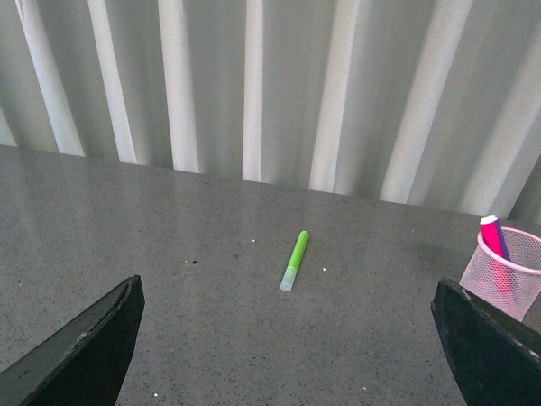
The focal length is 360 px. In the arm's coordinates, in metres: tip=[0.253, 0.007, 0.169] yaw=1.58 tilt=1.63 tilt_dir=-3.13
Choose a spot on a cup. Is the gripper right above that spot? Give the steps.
Cup: pixel (510, 276)
Going straight down, the gripper lands: below the picture
Error right in the picture ≈ 0.295 m
Error up in the picture ≈ 0.256 m
Picture right, in the arm's axes = (cos(yaw), sin(yaw)) = (cos(1.58), sin(1.58)) = (-0.009, 1.000)
Picture up, in the arm's axes = (-sin(yaw), cos(yaw)) = (-1.000, -0.009)
Move = error right * picture right + error up * picture up = 0.295 * (-0.009, 1.000) + 0.256 * (-1.000, -0.009) = (-0.259, 0.293) m
Target = tip + move = (0.253, 0.007) + (-0.259, 0.293) = (-0.006, 0.300) m
Length of the move = sqrt((-0.259)^2 + 0.293^2) = 0.391 m
Lined up (within 0.02 m)? 0.391 >= 0.02, so no
